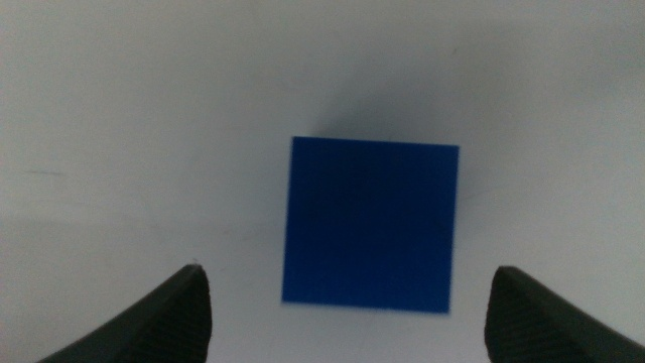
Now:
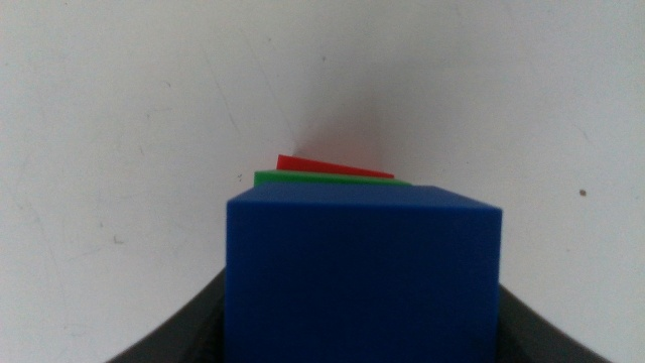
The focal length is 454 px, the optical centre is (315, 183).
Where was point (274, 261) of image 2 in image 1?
moved
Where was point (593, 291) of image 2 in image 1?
out of view
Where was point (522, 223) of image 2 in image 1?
out of view
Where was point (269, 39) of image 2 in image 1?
out of view
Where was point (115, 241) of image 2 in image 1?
out of view
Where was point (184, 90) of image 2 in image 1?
out of view
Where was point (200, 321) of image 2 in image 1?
on the gripper
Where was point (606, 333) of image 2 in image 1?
out of view
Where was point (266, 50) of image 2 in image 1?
out of view
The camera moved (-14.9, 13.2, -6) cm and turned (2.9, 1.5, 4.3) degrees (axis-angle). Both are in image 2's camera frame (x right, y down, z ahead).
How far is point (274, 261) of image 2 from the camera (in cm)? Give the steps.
In image 1: it moved, so can't triangulate
Depth by eye: about 9.2 cm
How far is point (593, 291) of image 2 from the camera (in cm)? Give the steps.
In image 1: out of view, so can't triangulate
Depth by eye: about 24.3 cm
